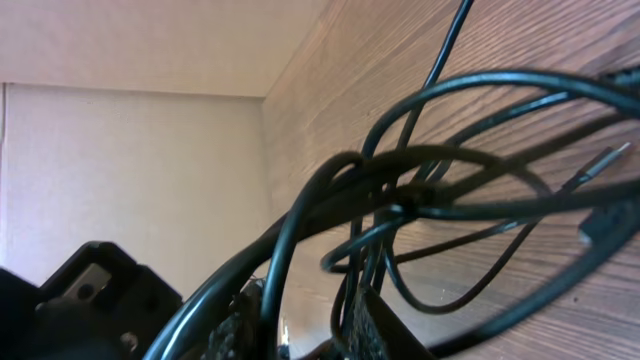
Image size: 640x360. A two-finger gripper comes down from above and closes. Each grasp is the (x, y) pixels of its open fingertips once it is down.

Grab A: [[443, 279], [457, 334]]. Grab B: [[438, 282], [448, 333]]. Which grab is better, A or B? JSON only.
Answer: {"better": "B", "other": "blocked"}

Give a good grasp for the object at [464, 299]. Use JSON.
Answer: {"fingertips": [[444, 291], [452, 321]]}

